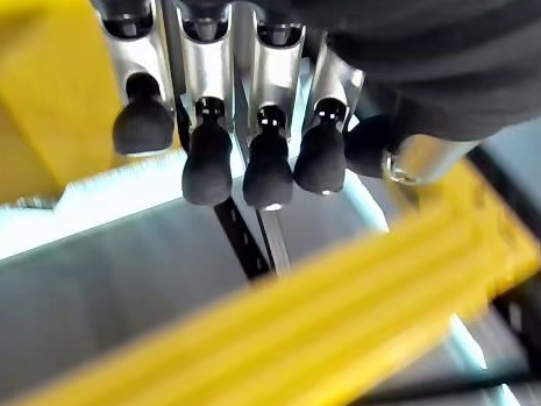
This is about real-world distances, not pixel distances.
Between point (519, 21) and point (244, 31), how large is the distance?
8.2cm

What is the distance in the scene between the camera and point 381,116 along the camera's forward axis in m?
0.115

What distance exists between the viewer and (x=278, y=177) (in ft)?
0.381

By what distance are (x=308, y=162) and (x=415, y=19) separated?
0.228ft

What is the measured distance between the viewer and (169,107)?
113mm

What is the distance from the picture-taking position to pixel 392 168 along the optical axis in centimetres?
10.7

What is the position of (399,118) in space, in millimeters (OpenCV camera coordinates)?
(31, -21, 92)

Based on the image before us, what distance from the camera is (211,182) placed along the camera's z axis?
11.6 centimetres

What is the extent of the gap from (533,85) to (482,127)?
0.051 feet

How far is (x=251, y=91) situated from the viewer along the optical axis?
0.384ft

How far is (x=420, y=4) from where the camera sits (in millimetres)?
47

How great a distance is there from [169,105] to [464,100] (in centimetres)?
8.1

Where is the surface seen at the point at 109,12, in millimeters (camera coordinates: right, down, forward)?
(-39, -46, 88)

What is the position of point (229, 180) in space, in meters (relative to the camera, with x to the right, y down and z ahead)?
(-0.014, -0.007, 0.122)

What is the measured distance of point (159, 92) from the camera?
107mm

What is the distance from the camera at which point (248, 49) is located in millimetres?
110
